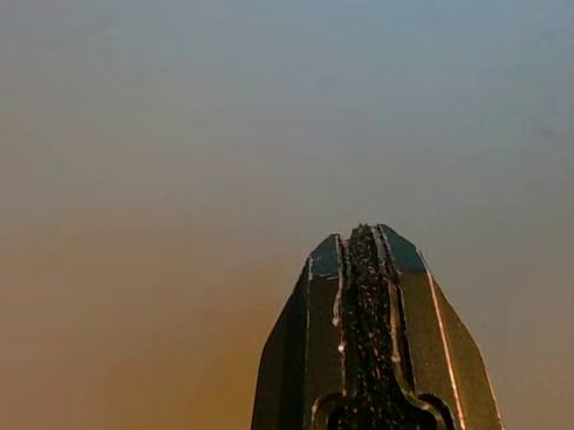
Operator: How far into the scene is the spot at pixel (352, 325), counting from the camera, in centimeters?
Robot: around 7.4 centimeters
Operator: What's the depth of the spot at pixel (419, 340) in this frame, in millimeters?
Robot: around 69 millimeters
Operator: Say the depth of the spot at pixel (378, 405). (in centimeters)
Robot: around 6.5 centimeters
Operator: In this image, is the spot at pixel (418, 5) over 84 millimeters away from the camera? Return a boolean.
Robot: true
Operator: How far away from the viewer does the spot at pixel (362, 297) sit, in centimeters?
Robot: around 7.7 centimeters
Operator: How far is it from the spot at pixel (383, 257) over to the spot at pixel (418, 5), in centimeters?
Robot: around 16.0 centimeters
